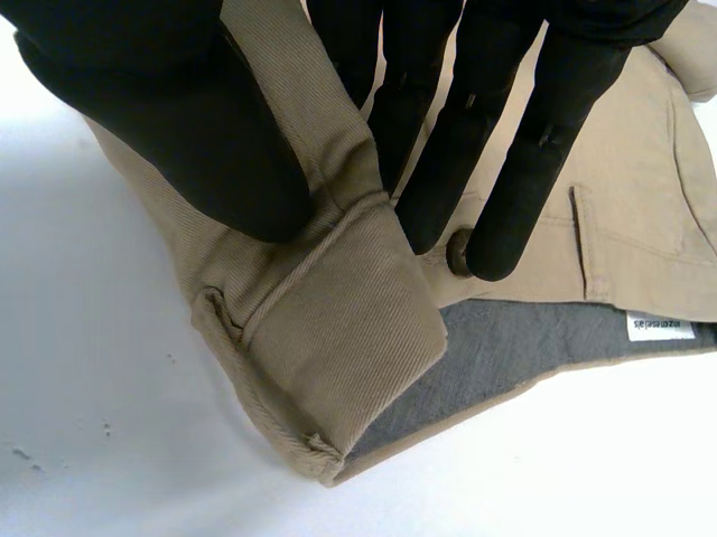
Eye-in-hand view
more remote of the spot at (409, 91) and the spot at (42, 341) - the spot at (409, 91)
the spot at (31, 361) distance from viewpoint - 10.3 cm
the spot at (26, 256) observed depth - 10.7 cm
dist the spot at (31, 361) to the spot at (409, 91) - 12.2 cm
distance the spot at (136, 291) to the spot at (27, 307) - 2.4 cm
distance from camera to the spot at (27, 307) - 10.5 cm
